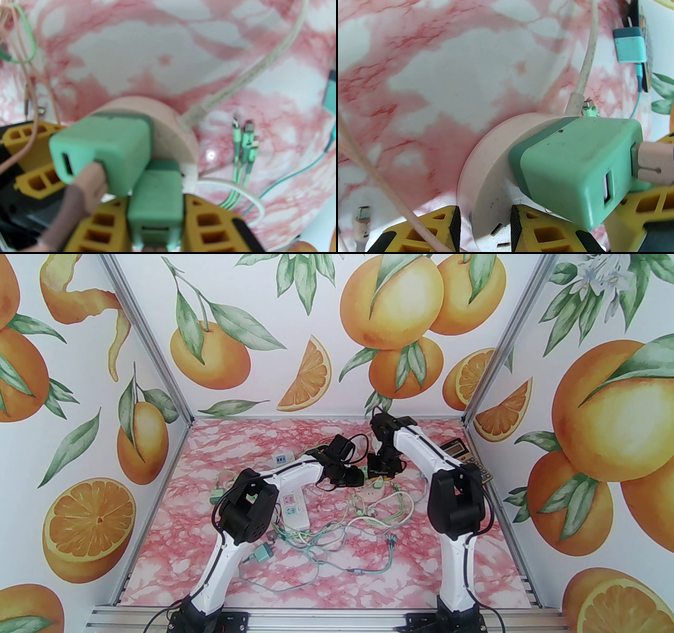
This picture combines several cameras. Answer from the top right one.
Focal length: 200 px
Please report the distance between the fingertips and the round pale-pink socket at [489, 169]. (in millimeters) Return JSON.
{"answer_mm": 25}
